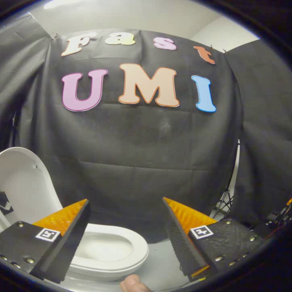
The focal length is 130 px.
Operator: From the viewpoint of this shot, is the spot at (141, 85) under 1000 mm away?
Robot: Yes
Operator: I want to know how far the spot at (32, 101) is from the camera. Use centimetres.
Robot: 60 cm
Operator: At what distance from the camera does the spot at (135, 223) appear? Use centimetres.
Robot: 72 cm
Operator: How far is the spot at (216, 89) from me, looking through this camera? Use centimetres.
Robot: 80 cm
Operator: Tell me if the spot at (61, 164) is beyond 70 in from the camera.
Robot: No
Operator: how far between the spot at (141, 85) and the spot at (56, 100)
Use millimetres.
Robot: 566 mm
